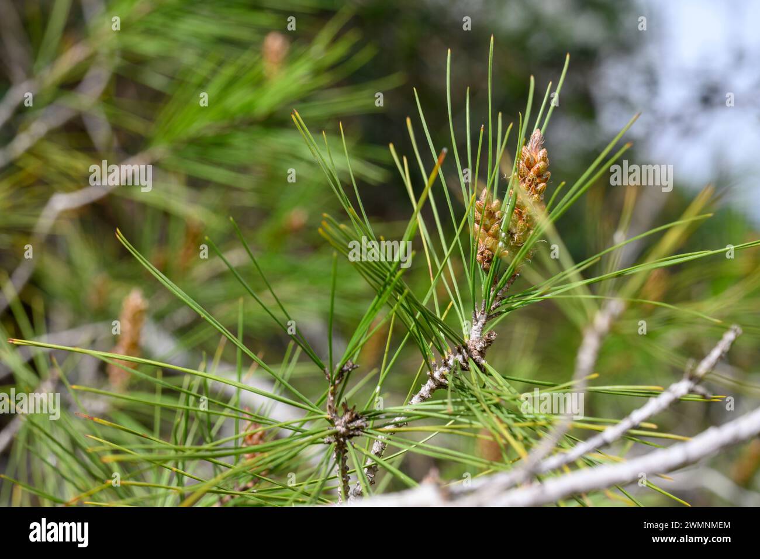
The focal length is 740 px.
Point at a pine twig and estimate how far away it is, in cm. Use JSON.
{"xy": [441, 376], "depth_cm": 18.4}
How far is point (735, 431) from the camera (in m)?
0.13
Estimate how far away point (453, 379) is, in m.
0.18
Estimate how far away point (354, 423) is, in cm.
17.9
